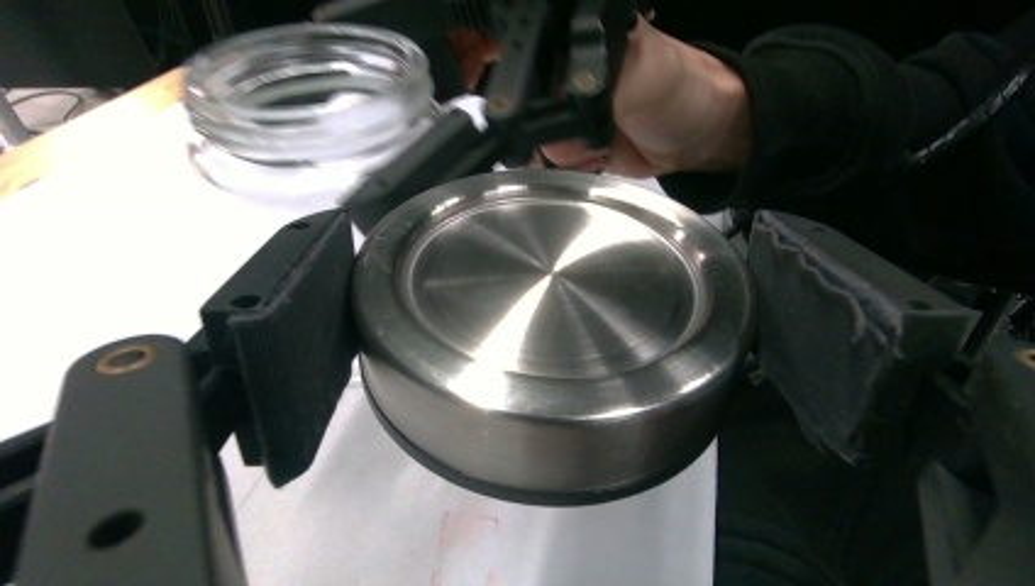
Operator: Could you tell me the width of the round steel lid at pixel (550, 291)? (Unit: centimeters) Answer in a sentence.
Robot: A grasp on the round steel lid at pixel (550, 291) requires a jaw opening of about 6.7 cm.
Operator: In this picture, how far from the camera is the round steel lid at pixel (550, 291)? (Unit: centimeters) Answer in a sentence.
Robot: The round steel lid at pixel (550, 291) is at a depth of 10.3 cm.
